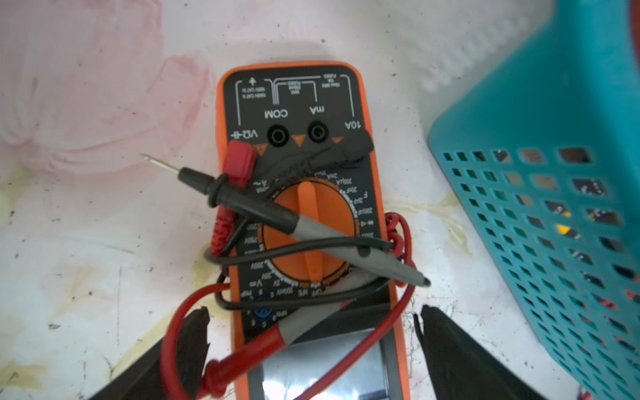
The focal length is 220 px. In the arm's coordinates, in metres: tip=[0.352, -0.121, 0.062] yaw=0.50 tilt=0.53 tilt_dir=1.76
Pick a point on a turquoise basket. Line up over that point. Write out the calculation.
Turquoise basket: at (554, 174)
Spot straight below the gripper: (315, 321)
Gap right in the image: about 0.077 m
Gap up in the image: about 0.055 m
Image right, in the arm's axes = (cos(yaw), sin(yaw)) = (cos(0.50), sin(0.50)) = (0.878, 0.479)
Image up, in the arm's axes = (-sin(yaw), cos(yaw)) = (-0.479, 0.878)
Move = gap right * image right + gap up * image up = 0.077 * (0.878, 0.479) + 0.055 * (-0.479, 0.878) = (0.041, 0.085) m
New position = tip + move = (0.352, -0.121) + (0.041, 0.085) = (0.393, -0.036) m
Length of the move = sqrt(0.041^2 + 0.085^2) = 0.094 m
Lined up before the move (within 0.02 m)? 0.094 >= 0.02, so no
